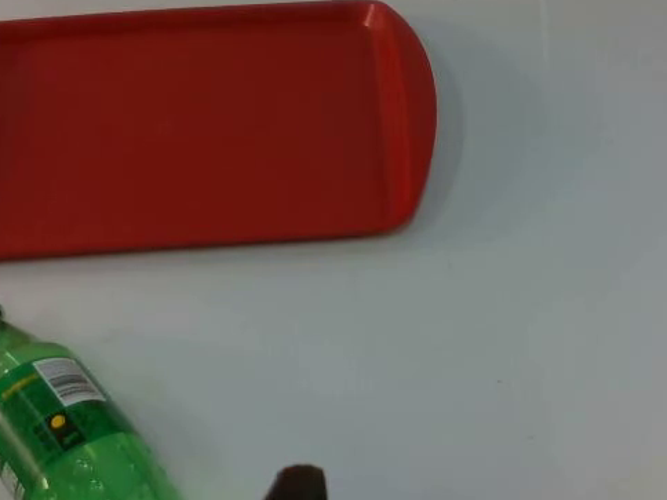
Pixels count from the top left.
how far away is the red tray at [174, 119] from the camera in this shot Answer: Roughly 61.4 cm
how far away is the spot at [247, 284] from the camera in this shot Answer: Roughly 50.9 cm
how far away is the spot at [403, 409] from the camera in this shot Answer: Roughly 44.1 cm
how far away is the spot at [316, 134] from the camera in this shot Answer: Roughly 59.3 cm
how far away is the spot at [178, 416] from the camera in this shot Answer: Roughly 44.9 cm
